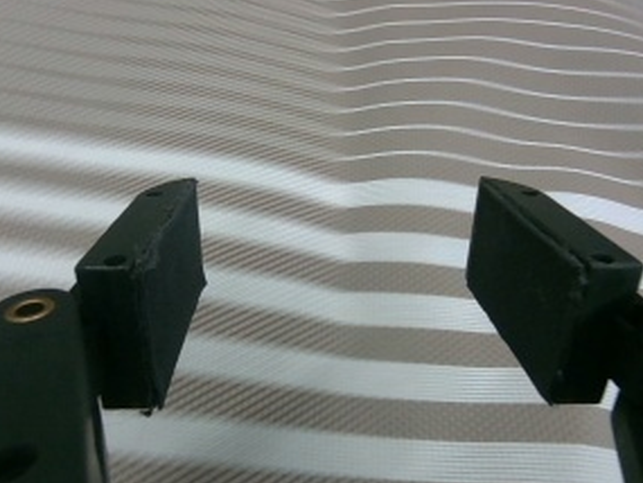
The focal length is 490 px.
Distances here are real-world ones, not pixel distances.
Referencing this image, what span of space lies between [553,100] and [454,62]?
0.171ft

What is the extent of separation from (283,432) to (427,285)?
0.071m

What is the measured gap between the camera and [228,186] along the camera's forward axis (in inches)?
7.00

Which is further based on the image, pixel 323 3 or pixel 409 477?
pixel 323 3

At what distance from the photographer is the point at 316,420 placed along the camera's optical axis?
144mm

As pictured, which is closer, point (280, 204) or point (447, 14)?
point (280, 204)

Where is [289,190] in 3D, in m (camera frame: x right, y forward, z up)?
(-0.012, 0.182, 0.019)

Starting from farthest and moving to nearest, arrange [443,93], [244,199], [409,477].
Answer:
1. [443,93]
2. [244,199]
3. [409,477]

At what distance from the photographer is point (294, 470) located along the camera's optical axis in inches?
5.37

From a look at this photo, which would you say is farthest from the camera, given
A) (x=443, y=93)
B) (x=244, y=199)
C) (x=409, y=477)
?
(x=443, y=93)

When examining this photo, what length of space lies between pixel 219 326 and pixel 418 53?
0.165 m

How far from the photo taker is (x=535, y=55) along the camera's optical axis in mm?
256

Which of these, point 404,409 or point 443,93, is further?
point 443,93

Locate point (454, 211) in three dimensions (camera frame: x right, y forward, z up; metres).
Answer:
(0.052, 0.195, 0.012)

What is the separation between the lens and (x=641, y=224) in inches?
8.32

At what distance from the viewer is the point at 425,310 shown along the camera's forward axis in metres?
0.170

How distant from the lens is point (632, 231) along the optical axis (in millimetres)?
208

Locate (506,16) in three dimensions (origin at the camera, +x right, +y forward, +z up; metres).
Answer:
(0.102, 0.268, 0.124)

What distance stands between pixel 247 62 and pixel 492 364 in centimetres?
15.5

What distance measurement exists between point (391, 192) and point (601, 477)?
116 mm

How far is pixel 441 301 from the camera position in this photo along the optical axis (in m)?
0.173

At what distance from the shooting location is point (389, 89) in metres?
0.219

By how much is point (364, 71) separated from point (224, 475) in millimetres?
173
